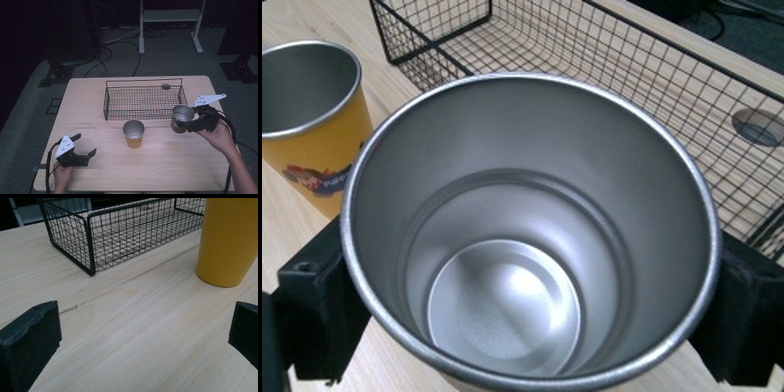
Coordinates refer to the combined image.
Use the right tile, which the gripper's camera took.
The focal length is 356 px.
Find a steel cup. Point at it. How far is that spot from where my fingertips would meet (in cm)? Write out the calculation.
Where the fingertips would meet: at (508, 216), depth ≈ 11.2 cm
Steel cup: at (526, 237), depth ≈ 12.3 cm
Forward = object depth - fingertip depth = 12.3 - 11.2 = 1.1 cm
Right of the fingertips ≈ 0.7 cm
Down from the fingertips ≈ 0.8 cm
Straight-line distance = √(forward² + right² + down²) = √(1.1² + 0.7² + 0.8²) = 1.5 cm
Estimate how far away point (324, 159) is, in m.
0.212
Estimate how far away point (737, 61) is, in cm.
37.4
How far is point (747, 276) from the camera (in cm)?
6.2
